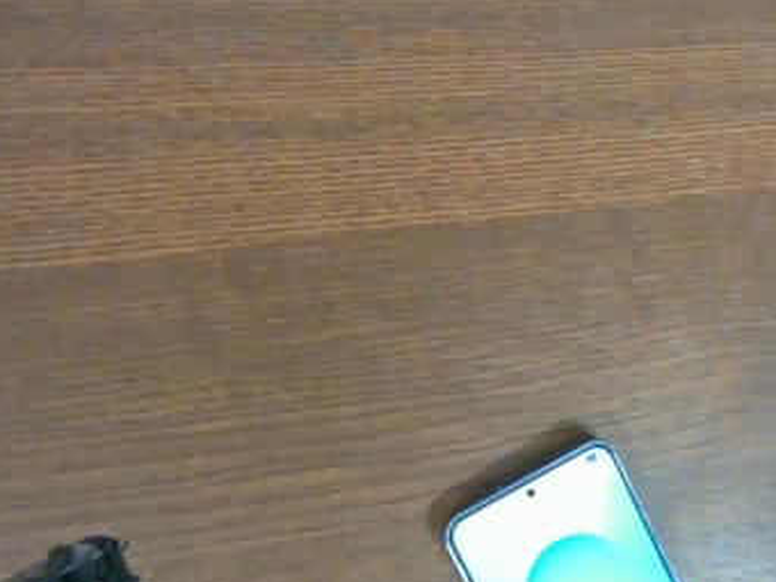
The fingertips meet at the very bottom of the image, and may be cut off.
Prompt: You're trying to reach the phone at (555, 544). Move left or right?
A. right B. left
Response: A

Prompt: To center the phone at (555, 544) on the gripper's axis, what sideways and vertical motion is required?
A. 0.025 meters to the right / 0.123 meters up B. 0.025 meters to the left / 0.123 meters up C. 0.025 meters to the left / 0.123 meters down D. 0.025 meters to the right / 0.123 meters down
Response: D

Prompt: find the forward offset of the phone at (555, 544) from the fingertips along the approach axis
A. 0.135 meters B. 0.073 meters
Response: A

